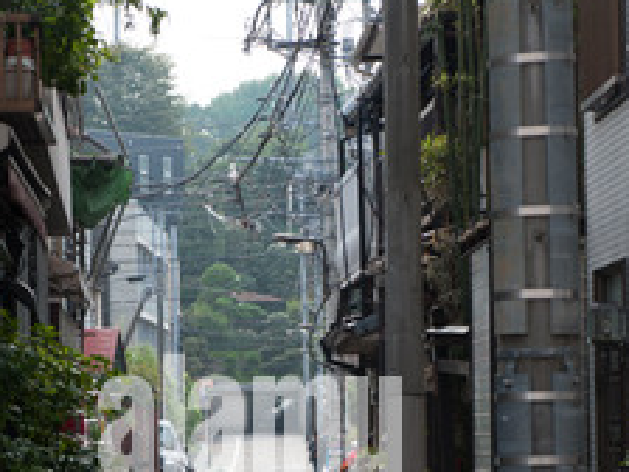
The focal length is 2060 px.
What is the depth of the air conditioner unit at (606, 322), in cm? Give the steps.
Opposite edges: (608, 302), (608, 342)
Actual size ~ 32.7 cm
Size in the image = 342 - 302 = 40 px
Distance = focal length * actual size / size in the image = 2060 * 32.7 / 40 = 1684.0 cm
